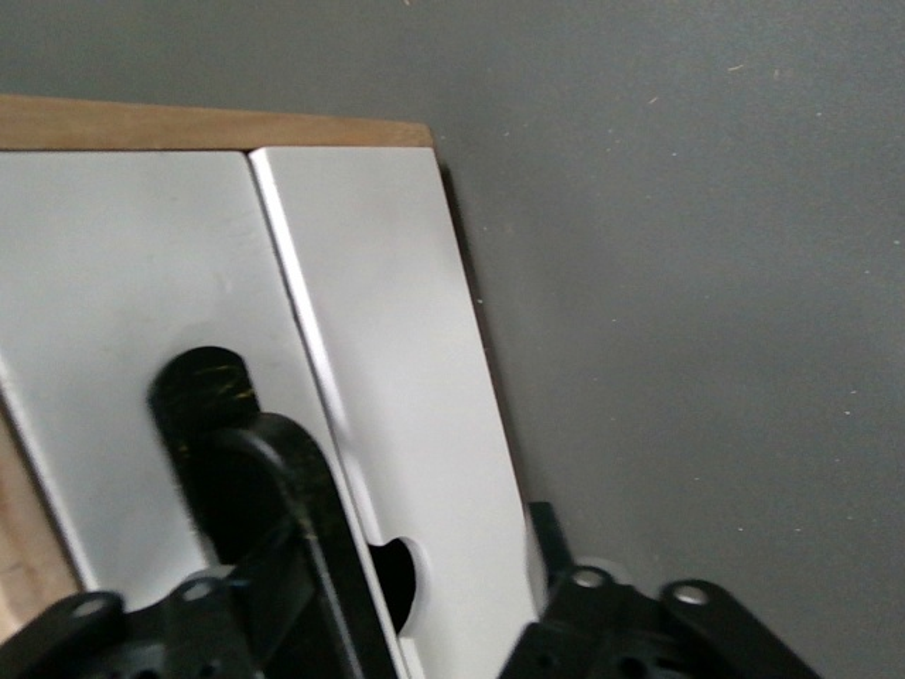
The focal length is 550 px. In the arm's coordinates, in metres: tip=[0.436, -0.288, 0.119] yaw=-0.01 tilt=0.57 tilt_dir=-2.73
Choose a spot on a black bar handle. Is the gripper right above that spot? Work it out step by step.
Black bar handle: pixel (267, 481)
Going straight down, the gripper lands at: (567, 401)
Error right in the picture ≈ -0.028 m
Error up in the picture ≈ 0.032 m (as if seen from straight overhead; perspective puts the point's pixel below the landing spot)
Picture right, in the arm's axes = (cos(yaw), sin(yaw)) = (cos(-0.01), sin(-0.01)) = (1.000, -0.010)
Picture up, in the arm's axes = (-sin(yaw), cos(yaw)) = (0.010, 1.000)
Move = error right × picture right + error up × picture up = -0.028 × (1.000, -0.010) + 0.032 × (0.010, 1.000) = (-0.028, 0.032) m
Target = tip + move = (0.436, -0.288) + (-0.028, 0.032) = (0.408, -0.256) m
Distance to move = √((-0.028)² + 0.032²) = 0.043 m
Lined up (within 0.02 m)? 0.043 ≥ 0.02, so no
